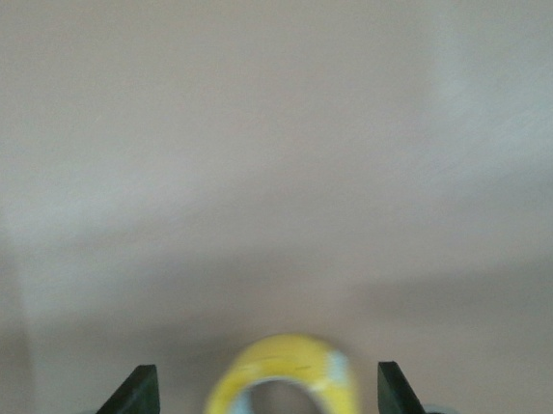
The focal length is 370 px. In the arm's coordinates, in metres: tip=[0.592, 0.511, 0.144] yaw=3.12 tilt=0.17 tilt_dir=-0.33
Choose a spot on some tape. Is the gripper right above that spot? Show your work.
Tape: at (317, 358)
Where the gripper would land: (308, 295)
Gap right in the image ≈ 0.010 m
Gap up in the image ≈ -0.038 m
Image right, in the arm's axes = (cos(yaw), sin(yaw)) = (cos(3.12), sin(3.12)) = (-1.000, 0.022)
Image up, in the arm's axes = (-sin(yaw), cos(yaw)) = (-0.022, -1.000)
Move = gap right × image right + gap up × image up = 0.010 × (-1.000, 0.022) + (-0.038) × (-0.022, -1.000) = (-0.009, 0.038) m
Target = tip + move = (0.592, 0.511) + (-0.009, 0.038) = (0.583, 0.549) m
Length of the move = √((-0.009)² + 0.038²) = 0.039 m
Lined up (within 0.02 m)? 0.039 ≥ 0.02, so no
